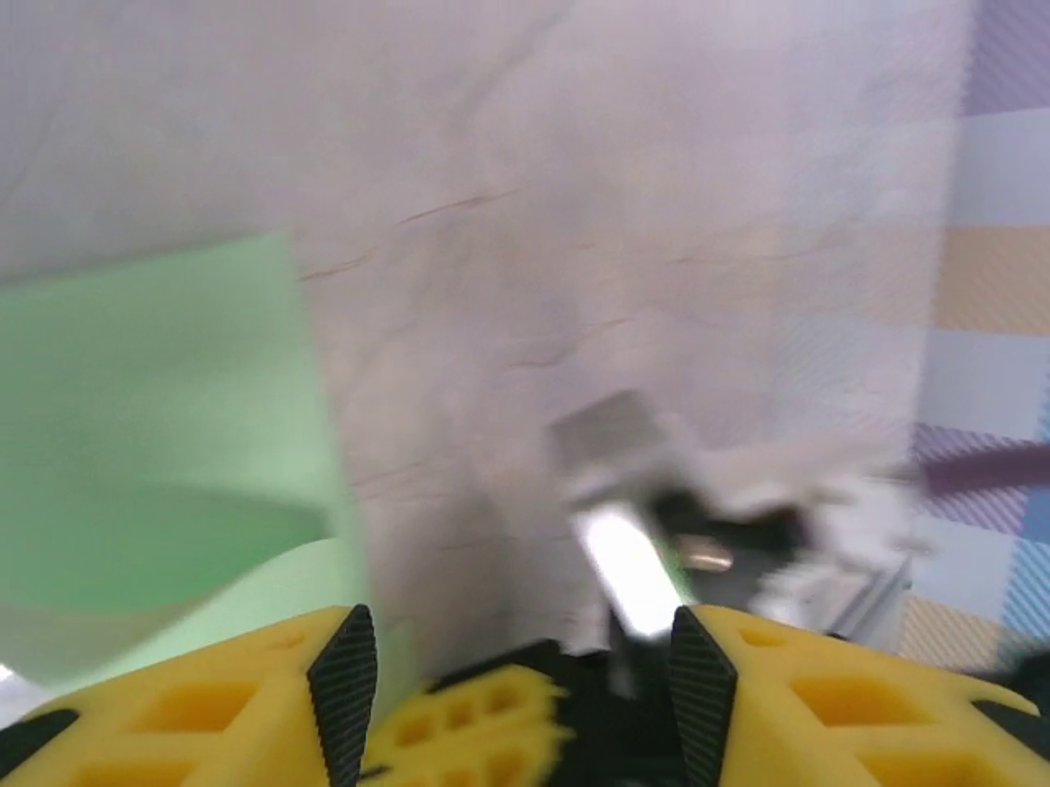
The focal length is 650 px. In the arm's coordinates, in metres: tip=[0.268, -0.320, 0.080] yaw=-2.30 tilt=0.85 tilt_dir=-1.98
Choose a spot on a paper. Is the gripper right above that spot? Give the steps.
Paper: pixel (148, 427)
Where the gripper would land: (290, 516)
Offset right in the image ≈ -0.025 m
Offset up in the image ≈ 0.025 m
Image right, in the arm's axes = (cos(yaw), sin(yaw)) = (cos(-2.30), sin(-2.30)) = (-0.666, -0.746)
Image up, in the arm's axes = (-sin(yaw), cos(yaw)) = (0.746, -0.666)
Move = offset right × image right + offset up × image up = -0.025 × (-0.666, -0.746) + 0.025 × (0.746, -0.666) = (0.035, 0.002) m
Goal = tip + move = (0.268, -0.320) + (0.035, 0.002) = (0.303, -0.318) m
Length of the move = √(0.035² + 0.002²) = 0.035 m
Lined up (within 0.02 m)? 0.035 ≥ 0.02, so no
